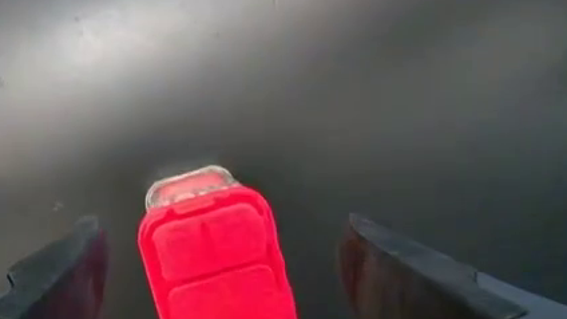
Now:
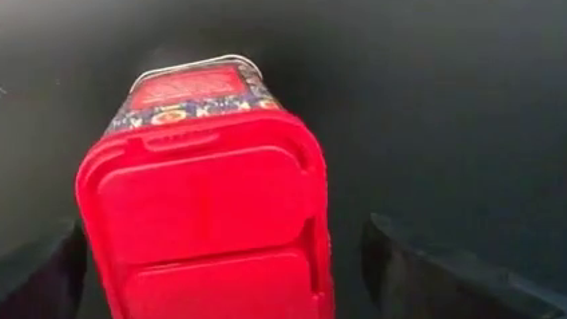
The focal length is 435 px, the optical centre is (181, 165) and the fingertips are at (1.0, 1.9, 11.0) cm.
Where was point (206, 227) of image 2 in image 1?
[212, 254]
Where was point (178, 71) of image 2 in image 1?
[179, 179]
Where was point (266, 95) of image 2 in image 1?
[236, 182]
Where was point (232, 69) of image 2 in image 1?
[213, 172]
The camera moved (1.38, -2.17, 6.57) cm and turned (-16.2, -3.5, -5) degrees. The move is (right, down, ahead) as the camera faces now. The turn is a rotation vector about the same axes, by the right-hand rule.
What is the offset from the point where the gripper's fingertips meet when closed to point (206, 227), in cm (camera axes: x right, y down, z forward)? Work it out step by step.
Match in image 1: (212, 254)
Lens distortion: small
With the camera's turn undone = (212, 254) rotated by (16.2, 3.5, 5) degrees = (236, 133)
Disparity in y = 133 - 227 = -94 px
Pixels from centre = 133 - 165 = -32 px
Depth = (focal length * move down - pixels from centre * move ahead) / disparity = (435 * (-2.17) - (-32) * 6.57) / (-94) = (-943.95 - (-210.24)) / (-94) = -733.71 / (-94) = 7.8 cm
Right of the camera = (x - centre x) * depth / focal length = (206 - 181) * 7.8 / 435 = 0.4 cm
Down from the camera = (y - centre y) * depth / focal length = (227 - 165) * 7.8 / 435 = 1.1 cm
Offset = (right, down, depth) - fingertips = (0.4, 1.1, 7.8) - (1.0, 1.9, 11.0) = (-0.6, -0.8, -3.2) cm
Between the fingers? no
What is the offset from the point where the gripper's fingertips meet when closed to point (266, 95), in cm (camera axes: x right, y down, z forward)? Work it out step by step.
Match in image 1: (236, 182)
Lens distortion: small
With the camera's turn undone = (236, 182) rotated by (16.2, 3.5, 5) degrees = (269, 63)
Disparity in y = 63 - 95 = -32 px
Pixels from centre = 63 - 165 = -102 px
Depth = (focal length * move down - pixels from centre * move ahead) / disparity = (435 * (-2.17) - (-102) * 6.57) / (-32) = (-943.95 - (-670.14)) / (-32) = -273.81 / (-32) = 8.6 cm
Right of the camera = (x - centre x) * depth / focal length = (266 - 181) * 8.6 / 435 = 1.7 cm
Down from the camera = (y - centre y) * depth / focal length = (95 - 165) * 8.6 / 435 = -1.4 cm
Offset = (right, down, depth) - fingertips = (1.7, -1.4, 8.6) - (1.0, 1.9, 11.0) = (0.7, -3.3, -2.4) cm
Between the fingers? no
